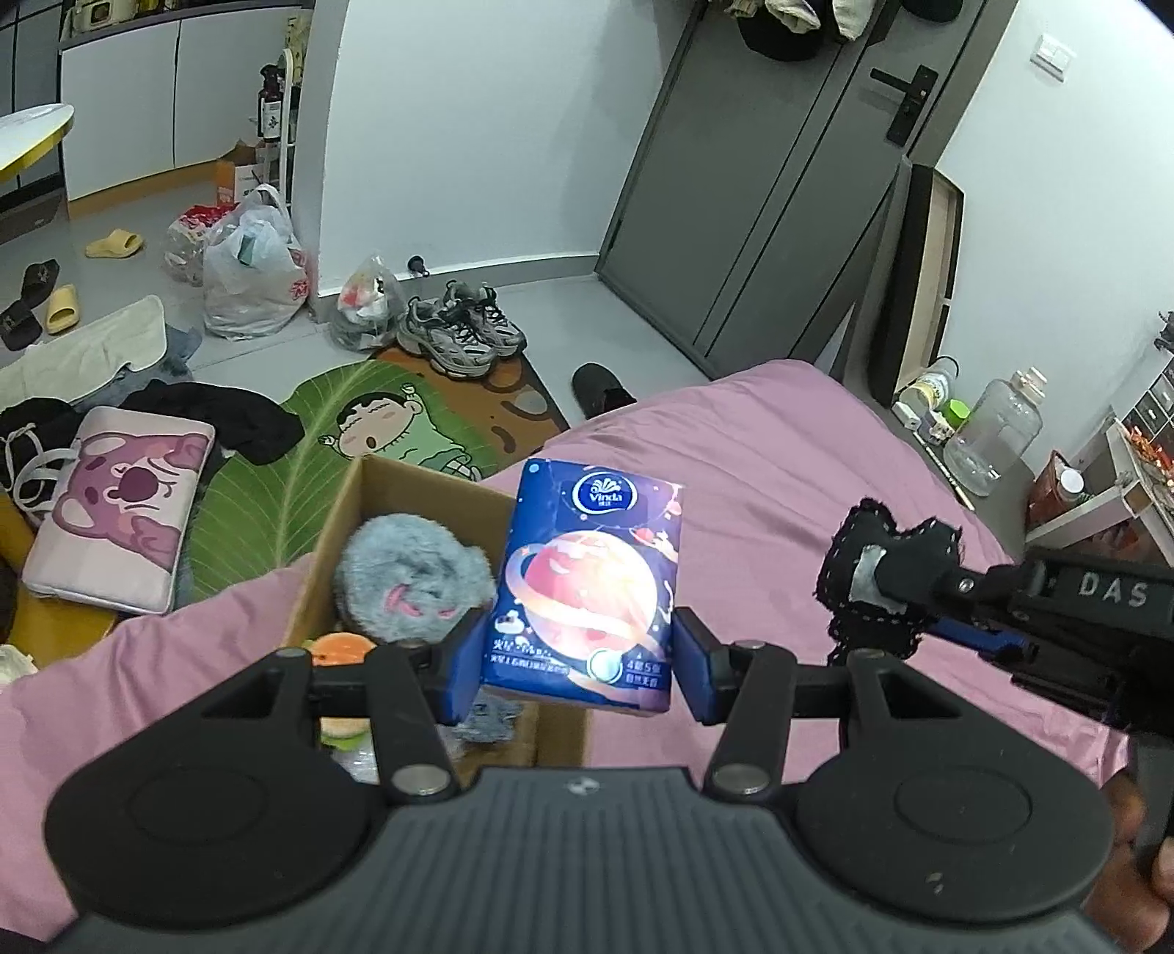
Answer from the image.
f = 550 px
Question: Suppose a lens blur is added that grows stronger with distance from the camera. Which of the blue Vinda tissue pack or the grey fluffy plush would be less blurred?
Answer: the blue Vinda tissue pack

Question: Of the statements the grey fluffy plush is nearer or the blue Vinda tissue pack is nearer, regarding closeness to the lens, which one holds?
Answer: the blue Vinda tissue pack is nearer

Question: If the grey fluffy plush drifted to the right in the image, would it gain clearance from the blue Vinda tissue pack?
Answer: no

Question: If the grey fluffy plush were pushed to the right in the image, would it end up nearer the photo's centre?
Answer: yes

